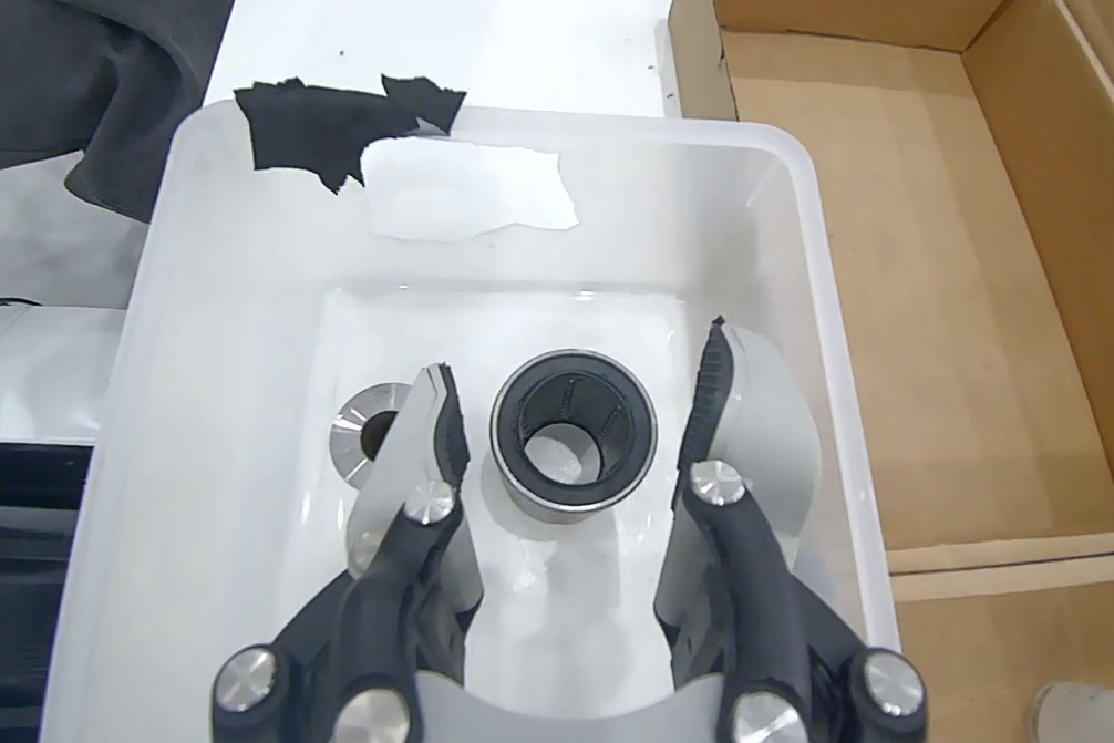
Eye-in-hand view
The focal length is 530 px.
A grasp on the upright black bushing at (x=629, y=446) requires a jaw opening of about 51 mm.
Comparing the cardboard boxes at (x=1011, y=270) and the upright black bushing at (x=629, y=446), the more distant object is the cardboard boxes.
